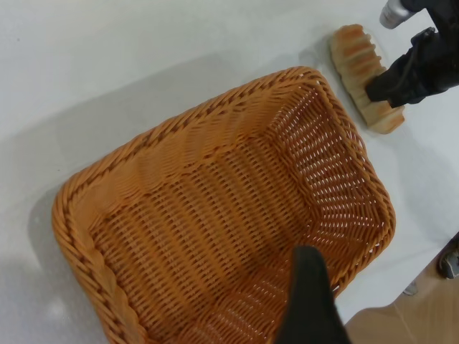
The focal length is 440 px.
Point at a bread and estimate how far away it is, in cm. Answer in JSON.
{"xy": [355, 54], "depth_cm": 56.4}
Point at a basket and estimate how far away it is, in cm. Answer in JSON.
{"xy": [215, 115], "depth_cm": 38.9}
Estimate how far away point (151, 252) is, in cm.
40.6
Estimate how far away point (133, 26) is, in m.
0.461
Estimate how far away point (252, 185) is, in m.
0.473
